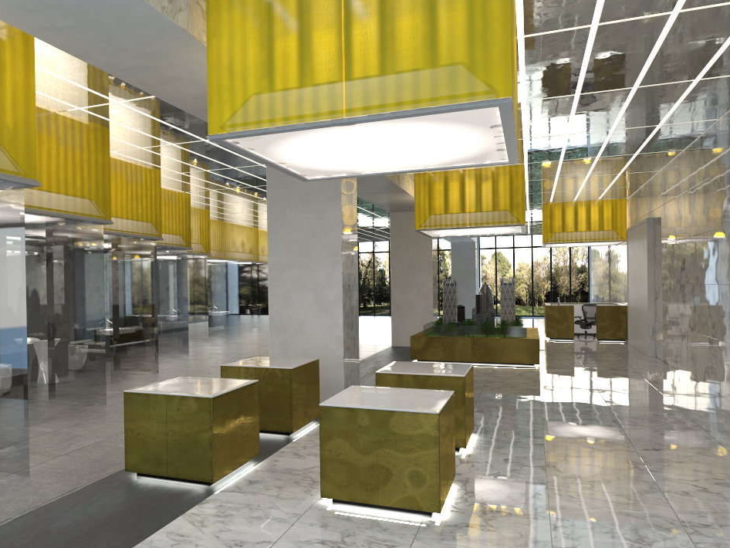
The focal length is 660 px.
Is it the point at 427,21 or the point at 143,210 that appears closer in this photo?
the point at 427,21

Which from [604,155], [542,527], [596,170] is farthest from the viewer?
[596,170]

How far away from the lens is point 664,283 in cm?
2273

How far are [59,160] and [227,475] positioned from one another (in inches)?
277

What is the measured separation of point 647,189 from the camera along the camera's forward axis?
25.9 m

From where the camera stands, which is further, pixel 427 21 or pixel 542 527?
pixel 542 527

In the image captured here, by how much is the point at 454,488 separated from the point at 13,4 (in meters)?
7.37

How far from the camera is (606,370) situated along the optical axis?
20575 mm

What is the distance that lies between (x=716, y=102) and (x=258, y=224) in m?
25.2

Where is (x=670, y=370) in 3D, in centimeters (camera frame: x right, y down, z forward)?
(823, 270, 2080)

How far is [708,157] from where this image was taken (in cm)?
1733

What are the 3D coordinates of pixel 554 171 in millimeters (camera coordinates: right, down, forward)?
(5639, -3132, 22402)

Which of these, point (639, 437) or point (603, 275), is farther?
point (603, 275)

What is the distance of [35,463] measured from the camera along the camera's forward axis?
8474 millimetres

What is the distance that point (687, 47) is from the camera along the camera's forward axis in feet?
36.5

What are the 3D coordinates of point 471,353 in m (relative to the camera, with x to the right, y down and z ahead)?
(3.11, 2.42, 21.29)

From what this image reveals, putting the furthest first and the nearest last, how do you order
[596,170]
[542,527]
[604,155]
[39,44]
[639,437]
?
[596,170] → [604,155] → [639,437] → [39,44] → [542,527]

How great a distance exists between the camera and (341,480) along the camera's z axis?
24.3 feet

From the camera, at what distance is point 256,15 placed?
705 cm

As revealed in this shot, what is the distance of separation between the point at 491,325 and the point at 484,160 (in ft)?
42.5

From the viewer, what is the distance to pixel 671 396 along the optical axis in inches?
633

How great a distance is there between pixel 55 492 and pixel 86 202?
22.4 ft

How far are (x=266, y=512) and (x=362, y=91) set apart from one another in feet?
15.0
